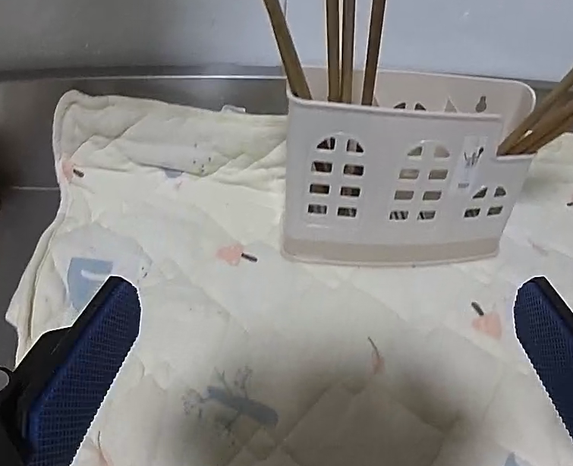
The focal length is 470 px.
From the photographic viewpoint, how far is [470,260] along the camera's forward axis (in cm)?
38.5

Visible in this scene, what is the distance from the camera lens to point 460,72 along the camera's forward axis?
0.43m

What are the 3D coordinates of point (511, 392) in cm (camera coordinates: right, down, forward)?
(14.9, 11.6, 28.3)

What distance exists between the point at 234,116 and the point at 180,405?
0.790 ft

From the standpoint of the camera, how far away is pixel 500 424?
0.27 m

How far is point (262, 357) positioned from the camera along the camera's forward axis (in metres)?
0.31

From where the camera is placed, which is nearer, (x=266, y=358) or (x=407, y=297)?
(x=266, y=358)

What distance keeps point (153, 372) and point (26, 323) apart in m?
0.10

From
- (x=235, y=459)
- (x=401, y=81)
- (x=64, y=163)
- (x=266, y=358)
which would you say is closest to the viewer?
(x=235, y=459)

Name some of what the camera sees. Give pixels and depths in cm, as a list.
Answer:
- cream plastic utensil holder (398, 182): 32.8 cm
- quilted cloth (246, 418): 27.4 cm

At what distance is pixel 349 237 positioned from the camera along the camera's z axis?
36.5 centimetres

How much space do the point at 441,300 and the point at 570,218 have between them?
0.20 m

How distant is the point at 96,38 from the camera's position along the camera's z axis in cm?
38.2

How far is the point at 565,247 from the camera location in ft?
1.30

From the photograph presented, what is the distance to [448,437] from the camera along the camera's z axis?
10.34 inches

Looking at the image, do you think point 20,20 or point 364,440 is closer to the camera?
point 364,440

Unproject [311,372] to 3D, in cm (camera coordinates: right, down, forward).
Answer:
(1.5, 9.3, 30.2)

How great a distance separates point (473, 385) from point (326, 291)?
0.431 ft
